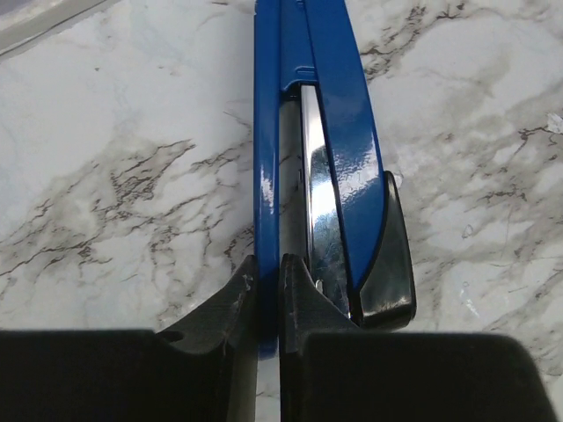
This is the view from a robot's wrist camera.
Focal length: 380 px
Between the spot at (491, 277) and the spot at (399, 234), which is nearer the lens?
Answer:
the spot at (399, 234)
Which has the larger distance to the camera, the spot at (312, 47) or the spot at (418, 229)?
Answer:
the spot at (418, 229)
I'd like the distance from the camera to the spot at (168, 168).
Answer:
17.1 centimetres
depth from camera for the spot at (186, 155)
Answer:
17.1 centimetres
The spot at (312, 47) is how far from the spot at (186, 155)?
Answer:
7.1 centimetres
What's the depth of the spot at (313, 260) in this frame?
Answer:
14.9 centimetres
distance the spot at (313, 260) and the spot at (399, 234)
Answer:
3.6 centimetres
